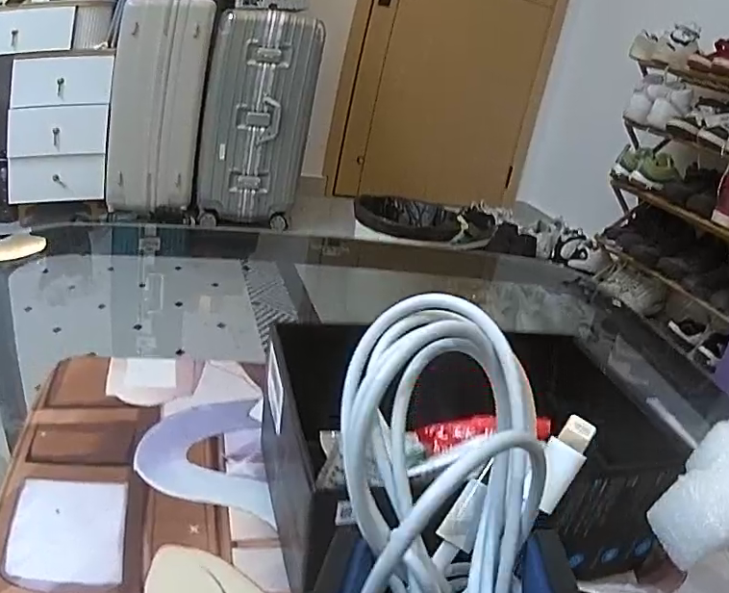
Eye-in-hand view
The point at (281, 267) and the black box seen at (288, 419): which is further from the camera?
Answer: point at (281, 267)
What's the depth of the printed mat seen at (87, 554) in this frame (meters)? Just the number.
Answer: 0.217
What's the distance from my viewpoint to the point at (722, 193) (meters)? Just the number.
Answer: 1.453
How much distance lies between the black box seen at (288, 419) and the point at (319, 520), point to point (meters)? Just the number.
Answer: 0.047
